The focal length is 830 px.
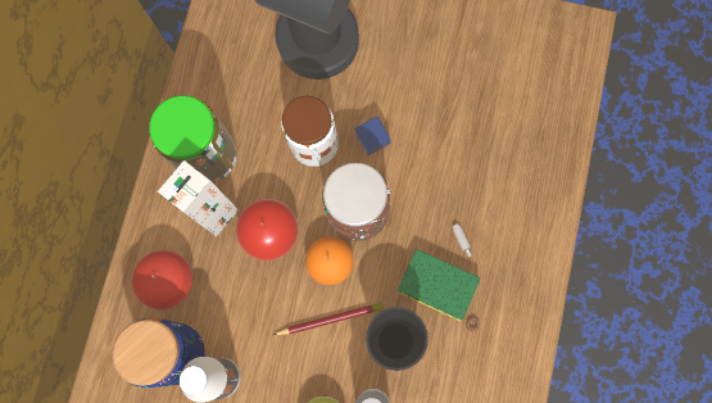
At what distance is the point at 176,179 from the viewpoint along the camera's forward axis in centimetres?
96.7

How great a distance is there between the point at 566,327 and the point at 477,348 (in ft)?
2.57

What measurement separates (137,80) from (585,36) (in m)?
0.97

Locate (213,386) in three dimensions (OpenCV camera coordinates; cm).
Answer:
(-16.4, 21.4, 98.4)

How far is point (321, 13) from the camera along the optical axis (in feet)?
3.23

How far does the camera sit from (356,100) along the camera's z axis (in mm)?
1179

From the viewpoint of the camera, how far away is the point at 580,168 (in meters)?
1.15

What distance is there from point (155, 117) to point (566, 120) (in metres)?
0.56

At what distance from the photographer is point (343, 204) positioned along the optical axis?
3.385 ft

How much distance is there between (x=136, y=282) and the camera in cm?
107.8

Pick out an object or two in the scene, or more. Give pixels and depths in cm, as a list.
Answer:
- cube (372,135): 113.1 cm
- pen (331,318): 111.2 cm
- bottle (209,379): 97.6 cm
- jar (155,352): 97.9 cm

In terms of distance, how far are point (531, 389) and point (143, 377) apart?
0.49m

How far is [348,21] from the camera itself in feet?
3.82

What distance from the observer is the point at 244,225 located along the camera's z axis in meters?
1.08

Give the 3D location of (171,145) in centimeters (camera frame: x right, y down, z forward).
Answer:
(-22.3, -6.8, 101.7)
